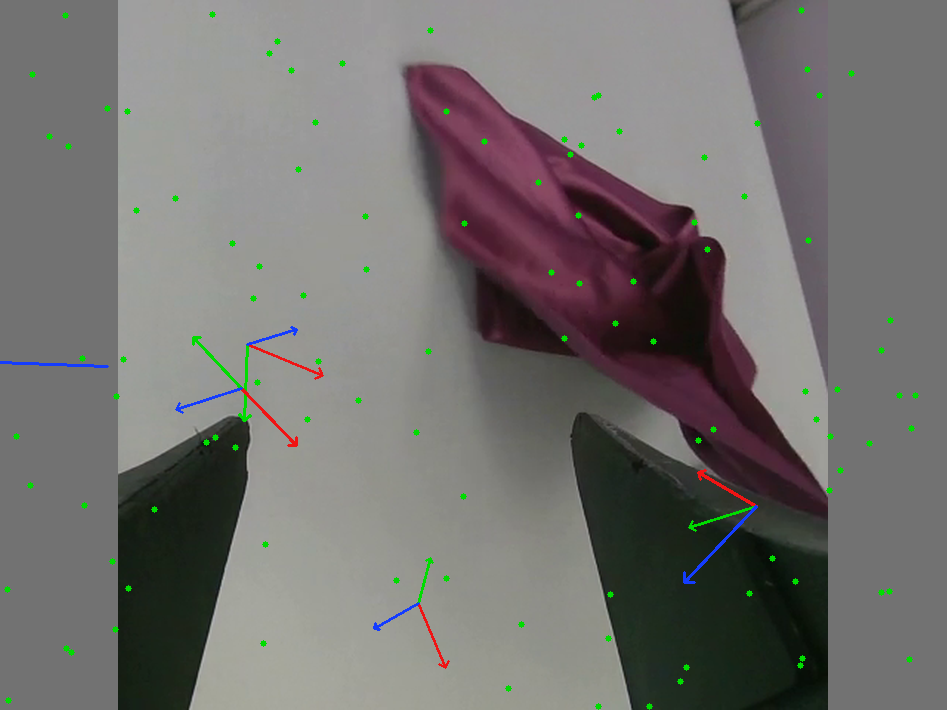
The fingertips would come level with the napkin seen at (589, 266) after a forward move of 26.3 centimetres.
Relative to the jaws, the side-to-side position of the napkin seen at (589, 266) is 14.5 centimetres to the right.
